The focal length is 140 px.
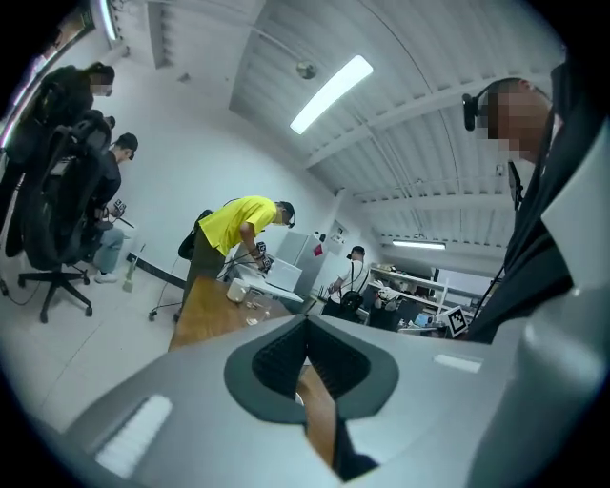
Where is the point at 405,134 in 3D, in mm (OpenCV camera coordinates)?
(1210, -1282, 1282)

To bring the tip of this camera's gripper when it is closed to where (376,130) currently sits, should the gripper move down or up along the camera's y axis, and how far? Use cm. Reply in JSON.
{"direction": "up", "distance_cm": 129.4}

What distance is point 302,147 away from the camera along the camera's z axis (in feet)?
7.543

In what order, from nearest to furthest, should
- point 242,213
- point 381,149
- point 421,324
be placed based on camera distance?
point 242,213 < point 381,149 < point 421,324

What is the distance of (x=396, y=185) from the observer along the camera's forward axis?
6.961 feet

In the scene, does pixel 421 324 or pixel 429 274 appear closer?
pixel 421 324

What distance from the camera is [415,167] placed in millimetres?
1605

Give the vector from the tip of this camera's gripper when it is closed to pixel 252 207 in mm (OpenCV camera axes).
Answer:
(-424, -312, 950)

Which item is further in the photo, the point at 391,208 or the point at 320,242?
the point at 391,208

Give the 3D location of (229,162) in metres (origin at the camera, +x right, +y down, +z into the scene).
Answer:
(-1.124, -1.152, 1.810)

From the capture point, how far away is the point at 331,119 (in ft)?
5.181

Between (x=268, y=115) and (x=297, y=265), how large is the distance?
7.882 ft

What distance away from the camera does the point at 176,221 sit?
151.4 centimetres

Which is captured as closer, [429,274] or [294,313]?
[294,313]

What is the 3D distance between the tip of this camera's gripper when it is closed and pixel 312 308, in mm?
2523

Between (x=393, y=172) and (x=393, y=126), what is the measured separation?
30.51 inches

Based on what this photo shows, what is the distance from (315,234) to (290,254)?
0.485 meters

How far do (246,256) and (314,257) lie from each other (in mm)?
933

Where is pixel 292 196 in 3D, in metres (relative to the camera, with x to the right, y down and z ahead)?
(-0.232, -0.758, 2.407)

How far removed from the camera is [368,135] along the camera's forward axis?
1.377 meters

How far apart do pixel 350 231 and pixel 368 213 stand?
2.791ft

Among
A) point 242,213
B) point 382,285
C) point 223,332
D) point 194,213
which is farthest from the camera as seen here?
point 382,285

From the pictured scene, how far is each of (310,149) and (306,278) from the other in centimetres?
219.1

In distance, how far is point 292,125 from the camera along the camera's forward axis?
1458 millimetres

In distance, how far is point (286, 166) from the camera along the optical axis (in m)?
2.301

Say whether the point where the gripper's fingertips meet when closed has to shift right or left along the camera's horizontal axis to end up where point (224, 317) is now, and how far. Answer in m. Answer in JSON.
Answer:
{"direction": "left", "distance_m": 0.323}

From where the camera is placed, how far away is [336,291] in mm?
1928
